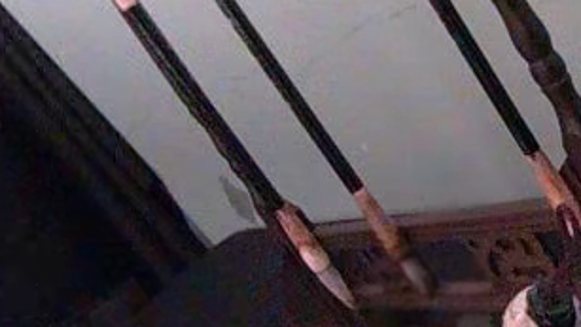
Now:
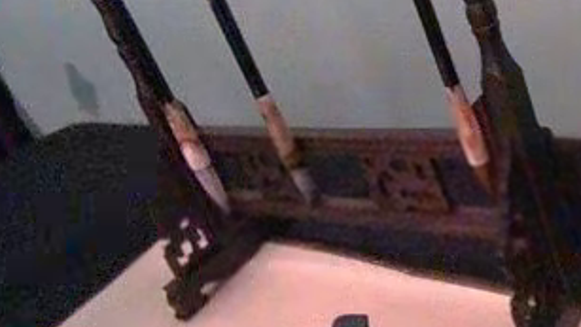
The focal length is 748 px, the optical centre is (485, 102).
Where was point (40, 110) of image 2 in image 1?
[208, 222]
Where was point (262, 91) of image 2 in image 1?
[357, 186]
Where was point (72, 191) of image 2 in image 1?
[234, 299]
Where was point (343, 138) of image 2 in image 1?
[444, 222]
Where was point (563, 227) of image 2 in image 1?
out of view
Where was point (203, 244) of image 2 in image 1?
out of view
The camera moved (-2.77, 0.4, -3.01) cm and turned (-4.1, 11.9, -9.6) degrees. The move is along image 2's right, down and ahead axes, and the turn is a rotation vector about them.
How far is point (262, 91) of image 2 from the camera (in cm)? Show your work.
In image 1: (357, 186)
Lens distortion: small
Without the rotation = (357, 186) rotated by (4.1, -11.9, 9.6) degrees = (182, 98)
Disparity in x = 182 - 262 = -80 px
Pixels from centre = 182 - 485 = -303 px
Depth = (focal length * move right - pixels from centre * move ahead) / disparity = (748 * (-2.77) - (-303) * (-3.01)) / (-80) = (-2071.96 - 912.03) / (-80) = -2983.99 / (-80) = 37.3 cm
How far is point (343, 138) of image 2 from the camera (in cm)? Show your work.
In image 1: (444, 222)
Lens distortion: small
Without the rotation = (444, 222) rotated by (4.1, -11.9, 9.6) degrees = (270, 149)
Disparity in x = 270 - 343 = -73 px
Pixels from centre = 270 - 485 = -215 px
Depth = (focal length * move right - pixels from centre * move ahead) / disparity = (748 * (-2.77) - (-215) * (-3.01)) / (-73) = (-2071.96 - 647.15) / (-73) = -2719.11 / (-73) = 37.2 cm
